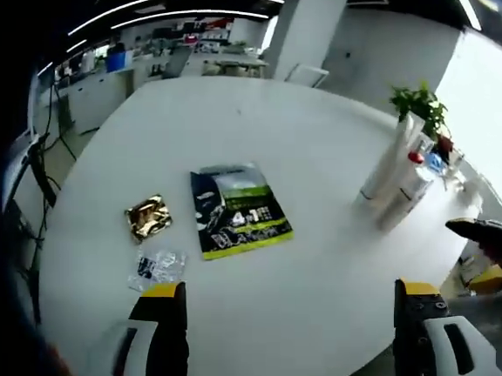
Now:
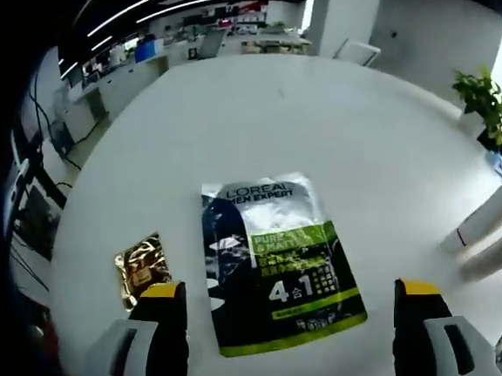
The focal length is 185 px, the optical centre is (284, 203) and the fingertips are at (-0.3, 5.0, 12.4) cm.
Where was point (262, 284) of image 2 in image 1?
[229, 215]
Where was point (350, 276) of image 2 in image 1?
[281, 212]
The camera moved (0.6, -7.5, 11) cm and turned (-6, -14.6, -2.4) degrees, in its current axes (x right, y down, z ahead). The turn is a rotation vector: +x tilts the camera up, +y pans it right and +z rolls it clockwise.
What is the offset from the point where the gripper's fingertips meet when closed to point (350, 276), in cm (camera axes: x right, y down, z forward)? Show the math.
In image 1: (281, 212)
Lens distortion: too large to triangulate
Estimated depth ≈ 14.0 cm
Right of the camera ≈ 5.6 cm
Down from the camera ≈ 6.1 cm
From the fingertips = (right, down, depth) - fingertips = (5.6, 6.1, 14.0) - (-0.3, 5.0, 12.4) = (5.9, 1.1, 1.6) cm
Between the fingers? no
